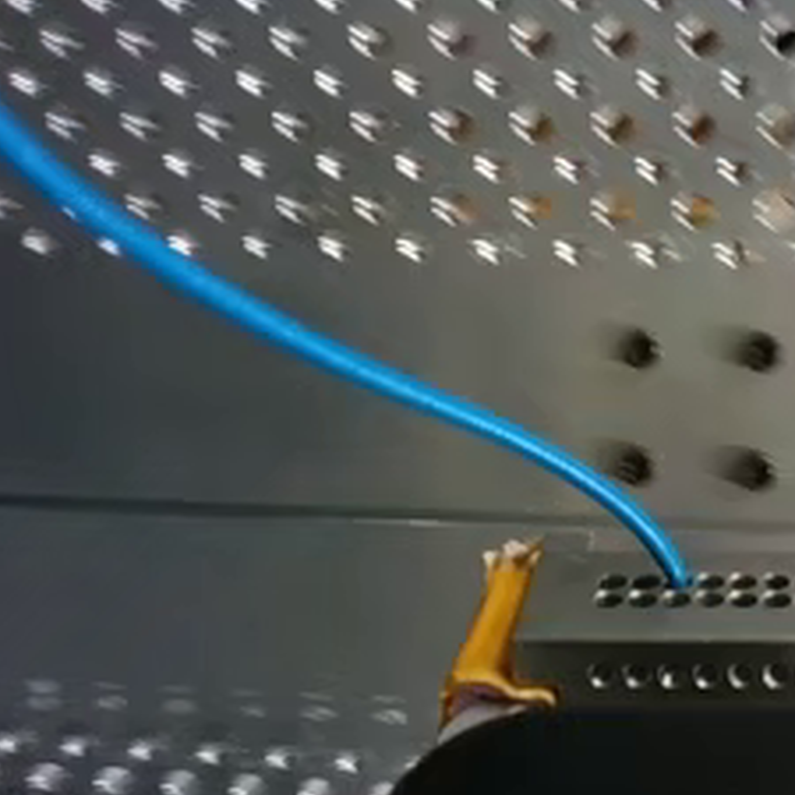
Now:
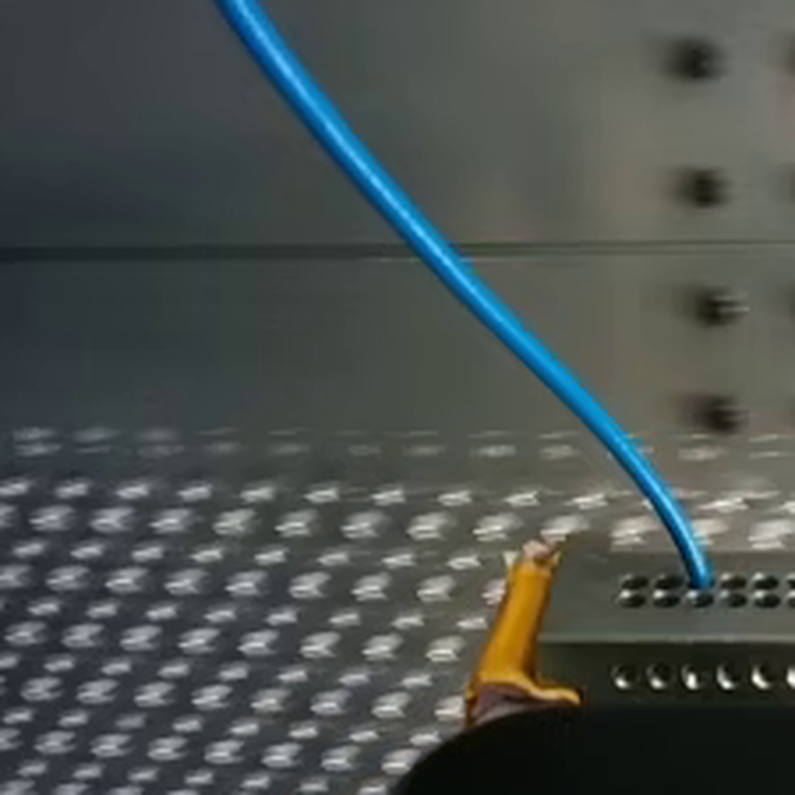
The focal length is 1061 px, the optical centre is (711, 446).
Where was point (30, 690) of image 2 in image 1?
out of view
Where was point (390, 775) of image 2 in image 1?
out of view
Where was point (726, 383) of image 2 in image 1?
hidden
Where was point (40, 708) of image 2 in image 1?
out of view
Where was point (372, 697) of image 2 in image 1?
out of view
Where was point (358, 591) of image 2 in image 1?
out of view
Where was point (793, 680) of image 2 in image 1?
moved
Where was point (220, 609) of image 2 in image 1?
out of view
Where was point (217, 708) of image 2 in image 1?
out of view
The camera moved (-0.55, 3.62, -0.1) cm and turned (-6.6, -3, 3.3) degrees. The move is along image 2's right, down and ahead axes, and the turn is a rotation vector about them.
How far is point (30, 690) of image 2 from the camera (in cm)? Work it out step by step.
Match in image 1: out of view, so can't triangulate
Estimated depth: about 34.5 cm
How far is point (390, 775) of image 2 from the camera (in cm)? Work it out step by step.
Match in image 1: out of view, so can't triangulate
Estimated depth: about 33.9 cm
